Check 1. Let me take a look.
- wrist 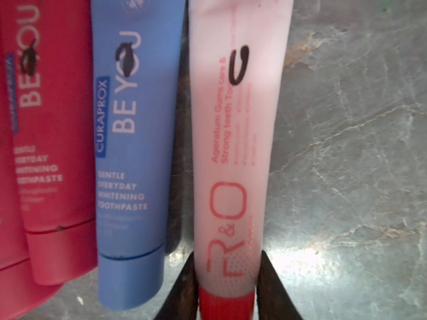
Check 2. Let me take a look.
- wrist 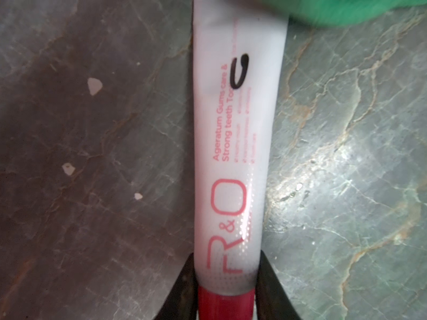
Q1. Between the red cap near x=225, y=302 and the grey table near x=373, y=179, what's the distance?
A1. 10.2 centimetres.

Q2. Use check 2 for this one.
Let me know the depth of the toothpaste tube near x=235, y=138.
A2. 7.5 centimetres.

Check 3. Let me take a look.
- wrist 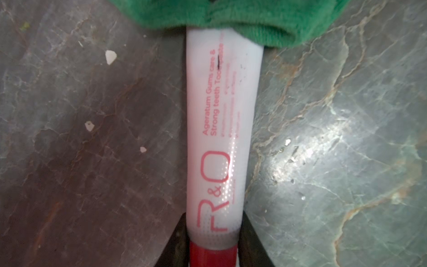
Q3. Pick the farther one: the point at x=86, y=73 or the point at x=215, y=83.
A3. The point at x=86, y=73.

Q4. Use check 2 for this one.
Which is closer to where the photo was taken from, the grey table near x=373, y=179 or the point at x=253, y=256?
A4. The point at x=253, y=256.

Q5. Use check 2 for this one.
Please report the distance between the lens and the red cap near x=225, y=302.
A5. 7.3 centimetres.

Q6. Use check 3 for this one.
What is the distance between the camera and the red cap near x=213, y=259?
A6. 7.3 centimetres.

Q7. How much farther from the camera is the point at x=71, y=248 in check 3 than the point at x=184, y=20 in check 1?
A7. 3.4 centimetres.

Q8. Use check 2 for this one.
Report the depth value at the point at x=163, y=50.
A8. 10.0 centimetres.

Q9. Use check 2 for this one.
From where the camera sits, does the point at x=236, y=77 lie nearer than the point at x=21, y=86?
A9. Yep.

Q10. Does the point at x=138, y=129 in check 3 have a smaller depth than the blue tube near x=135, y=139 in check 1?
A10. Nope.

